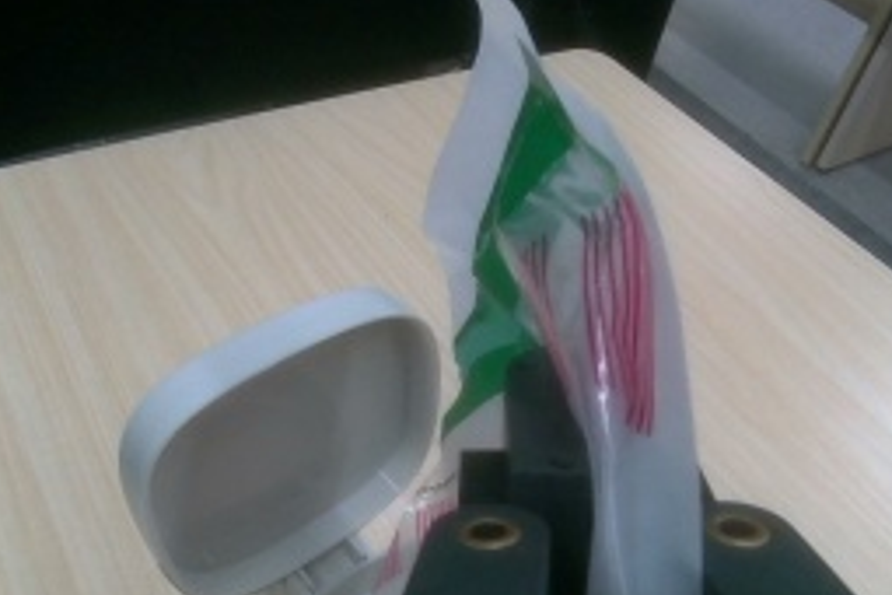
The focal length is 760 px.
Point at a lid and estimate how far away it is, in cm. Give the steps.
Position in the image: (278, 435)
Edge pixels: (138, 528), (435, 349)
Apparent span = √((435 - 138)² + (528 - 349)²) = 347 px
Real span ≈ 7.4 cm
Distance from the camera = focal length · real span / apparent span = 760 · 7.4 / 347 = 16.2 cm
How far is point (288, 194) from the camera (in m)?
0.458
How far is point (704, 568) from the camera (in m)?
0.069
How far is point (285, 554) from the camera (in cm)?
19.1
